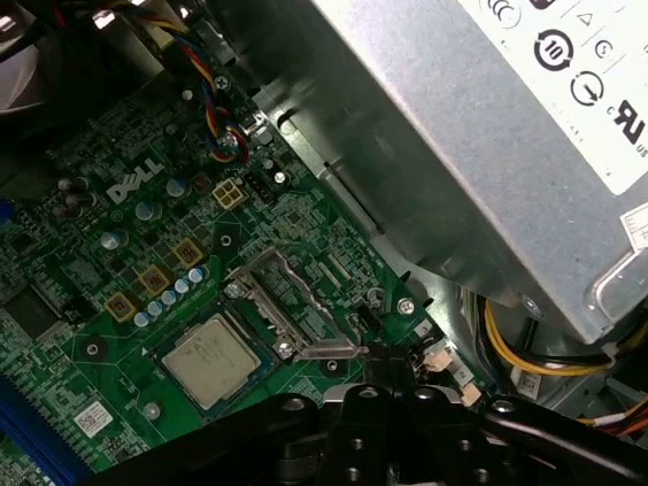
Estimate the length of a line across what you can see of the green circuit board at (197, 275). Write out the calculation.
Real size ≈ 15.9 cm
Edges: (37, 409), (314, 178)
Size in pixels = √((314 − 37)² + (409 − 178)²) = 361 px
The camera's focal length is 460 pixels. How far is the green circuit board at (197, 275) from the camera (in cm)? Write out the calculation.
Distance = focal length × real size / size in pixels = 460 × 15.9 / 361 = 20.3 cm
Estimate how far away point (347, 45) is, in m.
0.070
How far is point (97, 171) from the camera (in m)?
0.201
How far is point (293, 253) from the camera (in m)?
0.210
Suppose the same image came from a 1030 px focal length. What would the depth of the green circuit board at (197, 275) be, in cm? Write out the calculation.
Distance = focal length × real size / size in pixels = 1030 × 15.9 / 361 = 45.4 cm
